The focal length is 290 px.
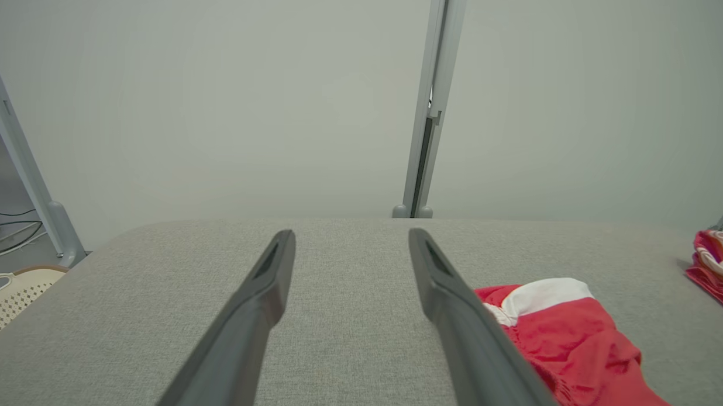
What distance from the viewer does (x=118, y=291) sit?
0.310m

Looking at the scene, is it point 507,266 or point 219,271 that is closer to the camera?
point 219,271

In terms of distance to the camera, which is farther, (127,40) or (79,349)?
(127,40)

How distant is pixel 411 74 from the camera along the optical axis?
0.694m

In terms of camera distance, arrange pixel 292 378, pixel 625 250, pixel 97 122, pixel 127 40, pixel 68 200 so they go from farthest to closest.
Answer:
pixel 68 200
pixel 97 122
pixel 127 40
pixel 625 250
pixel 292 378

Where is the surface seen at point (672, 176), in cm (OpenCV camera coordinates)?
(94.8, -8.2, 83.0)

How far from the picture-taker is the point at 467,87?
2.315ft

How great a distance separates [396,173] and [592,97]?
1.755ft

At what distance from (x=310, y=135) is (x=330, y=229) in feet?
1.198

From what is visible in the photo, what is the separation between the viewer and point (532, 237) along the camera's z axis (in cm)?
46.5

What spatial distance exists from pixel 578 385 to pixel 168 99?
34.10 inches

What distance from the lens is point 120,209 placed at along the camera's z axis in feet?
2.571

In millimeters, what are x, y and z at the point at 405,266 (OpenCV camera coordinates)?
(58, 82, 367)

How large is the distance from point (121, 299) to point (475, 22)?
2.648 ft

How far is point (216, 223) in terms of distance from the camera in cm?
47.0

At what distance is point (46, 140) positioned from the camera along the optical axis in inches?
26.85

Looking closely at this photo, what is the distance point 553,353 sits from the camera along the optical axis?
0.221 metres
